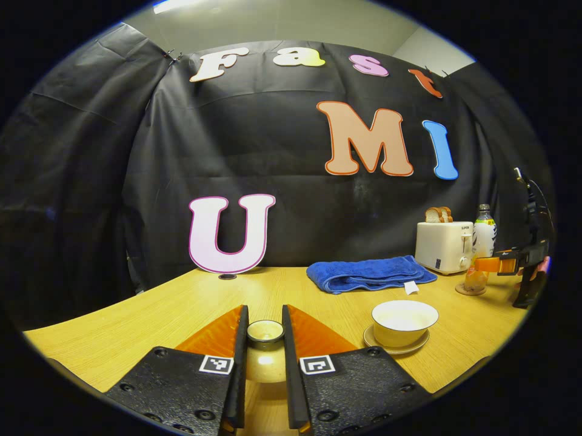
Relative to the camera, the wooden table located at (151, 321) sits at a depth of 23.4 cm.
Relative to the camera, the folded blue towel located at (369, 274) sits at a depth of 51.7 cm.
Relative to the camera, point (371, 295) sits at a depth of 43.8 cm.
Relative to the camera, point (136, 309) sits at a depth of 26.0 cm.
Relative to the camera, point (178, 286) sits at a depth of 44.6 cm.
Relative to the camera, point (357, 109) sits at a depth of 71.7 cm.
